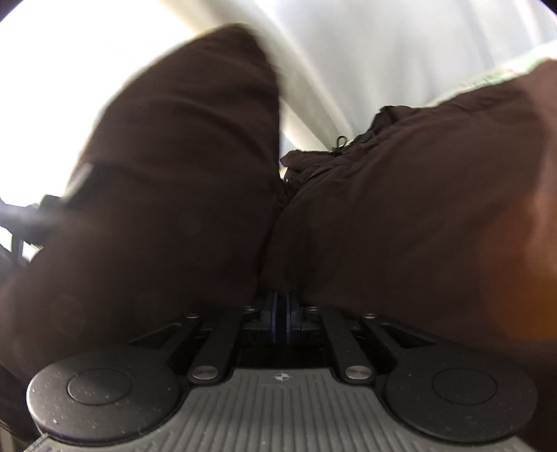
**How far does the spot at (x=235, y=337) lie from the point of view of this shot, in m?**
roughly 0.074 m

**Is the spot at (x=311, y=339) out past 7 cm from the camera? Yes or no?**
yes

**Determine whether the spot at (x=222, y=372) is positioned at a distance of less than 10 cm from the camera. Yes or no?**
yes

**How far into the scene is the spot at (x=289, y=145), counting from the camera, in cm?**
roughly 48.2 cm

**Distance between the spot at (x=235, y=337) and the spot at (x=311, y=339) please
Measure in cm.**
roughly 2.9 cm

